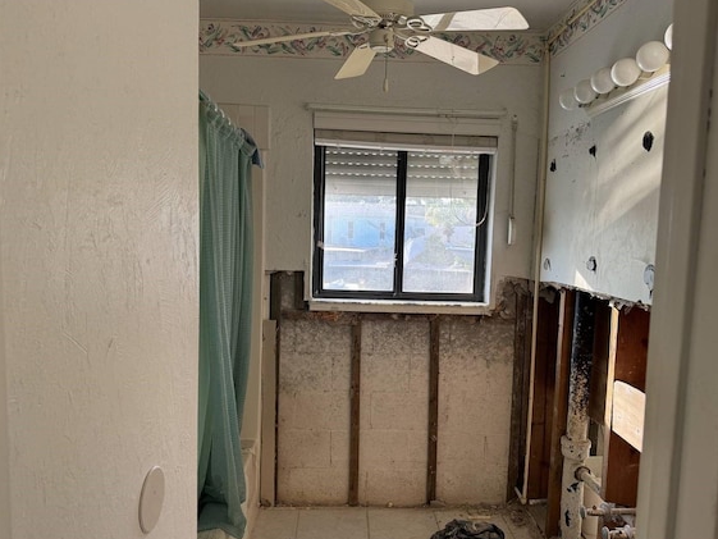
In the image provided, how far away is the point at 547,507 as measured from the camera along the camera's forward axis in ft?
8.83

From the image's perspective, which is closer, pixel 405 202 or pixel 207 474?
pixel 207 474

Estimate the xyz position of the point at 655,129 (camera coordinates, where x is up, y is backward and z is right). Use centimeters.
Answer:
(49, -176, 105)

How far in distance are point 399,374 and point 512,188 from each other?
1.26 metres

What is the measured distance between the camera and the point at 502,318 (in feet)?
9.69

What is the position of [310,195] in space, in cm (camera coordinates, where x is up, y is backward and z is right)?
(42, -286, -28)

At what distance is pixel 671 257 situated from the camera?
0.47 metres

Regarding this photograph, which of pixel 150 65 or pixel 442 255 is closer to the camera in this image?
pixel 150 65

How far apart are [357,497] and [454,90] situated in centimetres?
243

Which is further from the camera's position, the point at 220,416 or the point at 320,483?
the point at 320,483

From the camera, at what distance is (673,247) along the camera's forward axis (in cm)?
47

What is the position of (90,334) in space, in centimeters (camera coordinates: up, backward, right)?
(-8, -61, -32)

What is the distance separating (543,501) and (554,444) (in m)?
0.48

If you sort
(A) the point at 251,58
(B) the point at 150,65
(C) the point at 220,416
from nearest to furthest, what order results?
(B) the point at 150,65 → (C) the point at 220,416 → (A) the point at 251,58

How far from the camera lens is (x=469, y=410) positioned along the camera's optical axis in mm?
2969

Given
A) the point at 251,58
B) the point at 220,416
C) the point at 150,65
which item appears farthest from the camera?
the point at 251,58

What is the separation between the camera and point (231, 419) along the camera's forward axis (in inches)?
75.2

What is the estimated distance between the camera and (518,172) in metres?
2.88

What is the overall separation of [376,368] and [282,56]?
1.84m

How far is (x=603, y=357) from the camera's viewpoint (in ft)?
8.03

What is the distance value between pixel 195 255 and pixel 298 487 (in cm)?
242

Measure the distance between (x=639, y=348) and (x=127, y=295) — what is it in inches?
79.3

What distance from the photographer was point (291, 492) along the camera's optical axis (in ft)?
9.76
